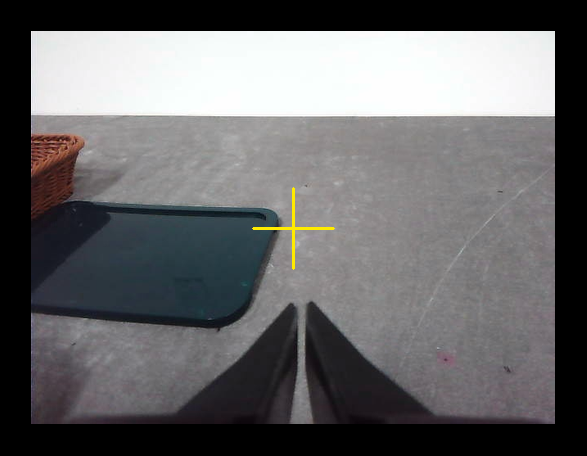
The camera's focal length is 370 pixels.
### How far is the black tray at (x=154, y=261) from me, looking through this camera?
roughly 342 millimetres

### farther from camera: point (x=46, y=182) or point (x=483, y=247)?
point (x=46, y=182)

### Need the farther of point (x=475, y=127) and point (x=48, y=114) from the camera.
point (x=48, y=114)

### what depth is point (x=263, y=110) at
roughly 712 millimetres

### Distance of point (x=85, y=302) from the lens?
roughly 299 millimetres

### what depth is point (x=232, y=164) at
roughly 534 millimetres

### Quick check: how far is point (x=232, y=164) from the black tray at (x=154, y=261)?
roughly 231 millimetres

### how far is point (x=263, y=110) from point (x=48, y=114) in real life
roughly 478 millimetres

